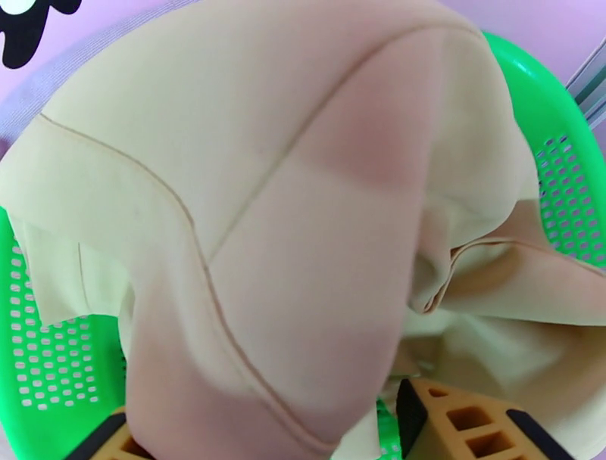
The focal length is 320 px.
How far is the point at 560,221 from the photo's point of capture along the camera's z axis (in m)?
0.16

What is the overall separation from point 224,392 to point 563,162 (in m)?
0.22

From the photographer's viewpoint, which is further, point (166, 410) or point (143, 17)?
point (143, 17)

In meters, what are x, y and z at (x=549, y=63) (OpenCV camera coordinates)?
(0.189, -0.140, 0.167)

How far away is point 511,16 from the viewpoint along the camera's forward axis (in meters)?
0.13

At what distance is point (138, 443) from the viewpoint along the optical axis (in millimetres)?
52

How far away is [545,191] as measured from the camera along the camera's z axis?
174 millimetres

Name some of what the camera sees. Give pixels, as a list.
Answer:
- tan-beige cloth (288,226)
- pale grey-lilac garment (58,81)

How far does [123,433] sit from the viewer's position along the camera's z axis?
0.05 m

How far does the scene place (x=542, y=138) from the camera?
0.534 feet

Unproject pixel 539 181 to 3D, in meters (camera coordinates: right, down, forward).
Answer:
(0.158, -0.040, 0.178)

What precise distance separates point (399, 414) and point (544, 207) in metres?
0.18

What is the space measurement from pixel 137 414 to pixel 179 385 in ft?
0.05

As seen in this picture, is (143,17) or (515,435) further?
(143,17)

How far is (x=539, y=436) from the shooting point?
4.6 cm

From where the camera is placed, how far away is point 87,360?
156mm

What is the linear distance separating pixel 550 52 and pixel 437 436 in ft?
0.86
